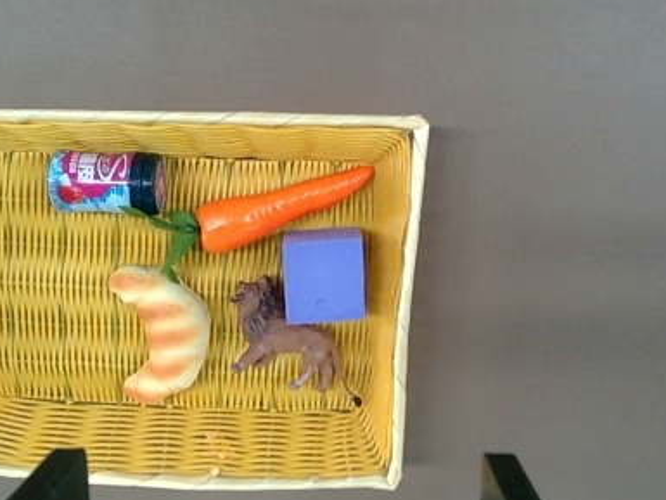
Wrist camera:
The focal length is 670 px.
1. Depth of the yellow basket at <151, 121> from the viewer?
~18.5 in
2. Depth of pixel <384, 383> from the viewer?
~20.9 in
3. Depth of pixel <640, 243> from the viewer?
~21.9 in
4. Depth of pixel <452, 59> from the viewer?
~20.6 in
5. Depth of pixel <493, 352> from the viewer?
~22.8 in
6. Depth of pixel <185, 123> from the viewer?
~18.5 in
